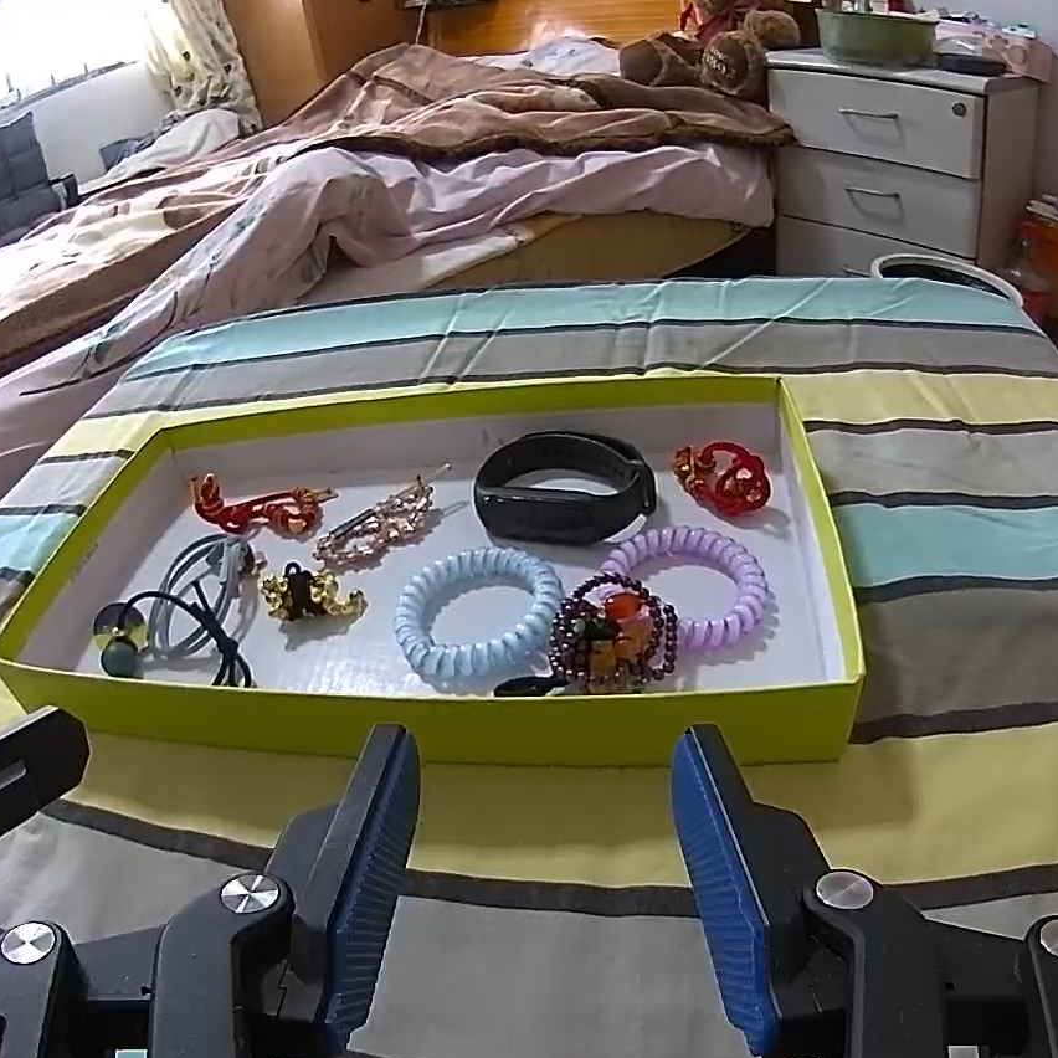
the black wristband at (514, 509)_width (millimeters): 64
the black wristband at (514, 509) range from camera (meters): 0.27
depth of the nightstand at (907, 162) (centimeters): 100
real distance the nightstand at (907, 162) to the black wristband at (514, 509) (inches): 45
